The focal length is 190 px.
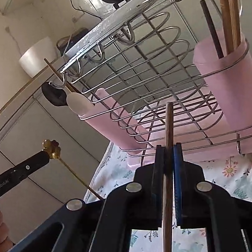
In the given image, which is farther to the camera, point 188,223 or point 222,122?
point 222,122

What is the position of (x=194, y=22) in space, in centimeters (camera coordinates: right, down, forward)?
(29.3, -46.6, 73.7)

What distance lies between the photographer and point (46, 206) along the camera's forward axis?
0.862 metres

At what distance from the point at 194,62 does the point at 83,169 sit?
1054 millimetres

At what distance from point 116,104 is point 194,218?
25.6 centimetres

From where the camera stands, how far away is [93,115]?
0.938ft

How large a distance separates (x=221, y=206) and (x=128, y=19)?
15.4 cm

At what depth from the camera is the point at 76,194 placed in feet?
3.348

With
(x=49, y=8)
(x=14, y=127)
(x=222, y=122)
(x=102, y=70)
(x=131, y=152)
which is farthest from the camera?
(x=49, y=8)

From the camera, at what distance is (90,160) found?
116.7 cm

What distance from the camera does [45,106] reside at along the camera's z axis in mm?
1009

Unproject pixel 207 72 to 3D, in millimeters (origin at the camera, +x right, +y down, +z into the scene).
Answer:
(75, -49, 162)

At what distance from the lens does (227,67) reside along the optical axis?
145 mm

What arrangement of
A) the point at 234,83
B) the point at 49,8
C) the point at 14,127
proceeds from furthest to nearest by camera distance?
the point at 49,8, the point at 14,127, the point at 234,83

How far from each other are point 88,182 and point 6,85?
0.981 m

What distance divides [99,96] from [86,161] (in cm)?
90.9

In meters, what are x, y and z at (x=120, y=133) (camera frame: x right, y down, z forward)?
(-0.009, 0.012, 0.321)

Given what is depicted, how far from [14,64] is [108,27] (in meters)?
0.993

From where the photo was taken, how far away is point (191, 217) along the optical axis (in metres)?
0.068

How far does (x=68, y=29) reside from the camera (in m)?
1.635

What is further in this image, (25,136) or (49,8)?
(49,8)

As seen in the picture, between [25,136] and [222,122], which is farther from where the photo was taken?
[25,136]

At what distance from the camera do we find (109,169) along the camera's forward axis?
17.19 inches
